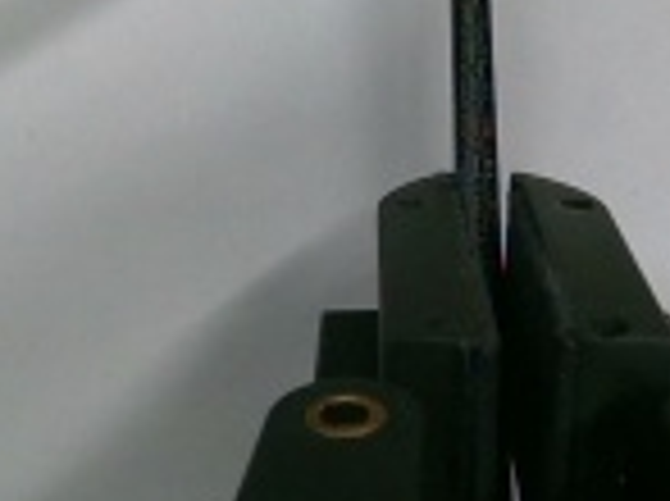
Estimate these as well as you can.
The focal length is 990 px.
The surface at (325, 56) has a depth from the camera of 13.7 centimetres.
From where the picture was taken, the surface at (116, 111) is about 13.4 centimetres away.
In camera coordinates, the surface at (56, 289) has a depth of 12.5 centimetres.
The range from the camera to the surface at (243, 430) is 11.8 centimetres.
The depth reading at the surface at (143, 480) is 11.6 centimetres.
